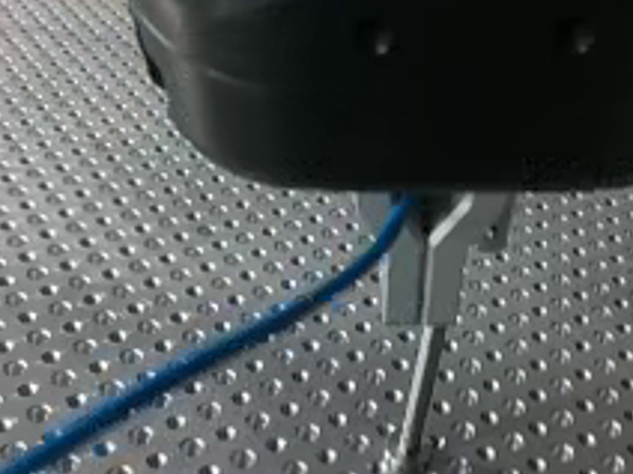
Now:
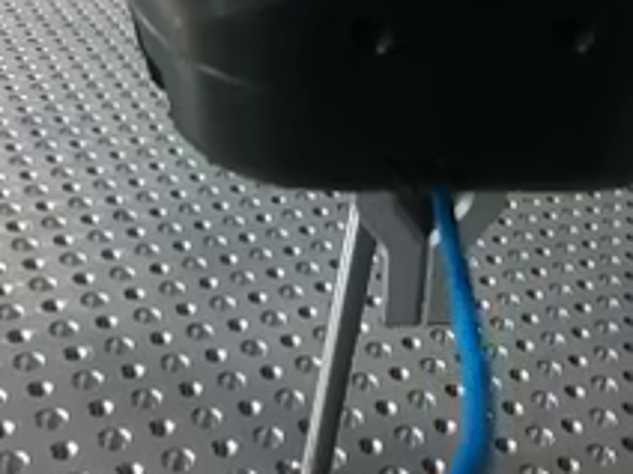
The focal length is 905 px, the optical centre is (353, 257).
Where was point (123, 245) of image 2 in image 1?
[214, 258]
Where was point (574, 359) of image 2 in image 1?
[579, 318]
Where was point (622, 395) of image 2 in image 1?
[617, 344]
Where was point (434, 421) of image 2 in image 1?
[482, 382]
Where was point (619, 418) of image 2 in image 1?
[617, 364]
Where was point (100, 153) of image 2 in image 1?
[167, 172]
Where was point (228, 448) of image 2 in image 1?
[338, 419]
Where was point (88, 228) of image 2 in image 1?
[181, 245]
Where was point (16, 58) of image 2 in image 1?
[65, 81]
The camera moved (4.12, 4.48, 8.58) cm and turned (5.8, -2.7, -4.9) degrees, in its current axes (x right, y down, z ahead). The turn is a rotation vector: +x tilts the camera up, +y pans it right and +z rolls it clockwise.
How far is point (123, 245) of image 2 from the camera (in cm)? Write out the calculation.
Match in image 1: (214, 258)
Lens distortion: small
With the camera's turn undone = (214, 258) rotated by (-5.8, 2.7, 4.9) degrees = (253, 339)
Disparity in x = 253 - 123 = 130 px
Pixels from centre = 253 - 353 = -100 px
Depth = (focal length * move right - pixels from centre * move ahead) / disparity = (905 * 4.12 - (-100) * 8.58) / 130 = (3728.6 - (-858)) / 130 = 4586.6 / 130 = 35.3 cm
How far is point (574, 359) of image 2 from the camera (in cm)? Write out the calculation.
Match in image 1: (579, 318)
Lens distortion: small
With the camera's turn undone = (579, 318) rotated by (-5.8, 2.7, 4.9) degrees = (618, 434)
Disparity in y = 434 - 359 = 75 px
Pixels from centre = 434 - 257 = 177 px
Depth = (focal length * move down - pixels from centre * move ahead) / disparity = (905 * 4.48 - 177 * 8.58) / 75 = (4054.4 - 1518.66) / 75 = 2535.74 / 75 = 33.8 cm
